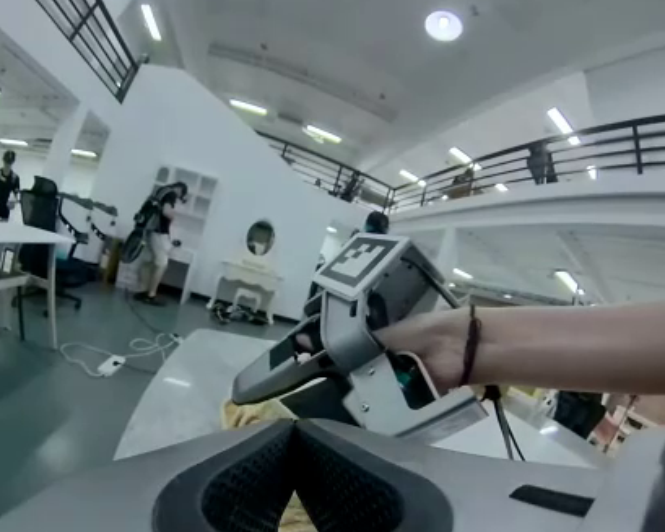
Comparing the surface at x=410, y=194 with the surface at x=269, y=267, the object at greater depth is the surface at x=410, y=194.
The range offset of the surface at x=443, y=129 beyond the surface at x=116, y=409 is 4.37 m.
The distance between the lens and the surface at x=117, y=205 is 2.92 m.
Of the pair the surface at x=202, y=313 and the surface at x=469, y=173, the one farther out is the surface at x=469, y=173.
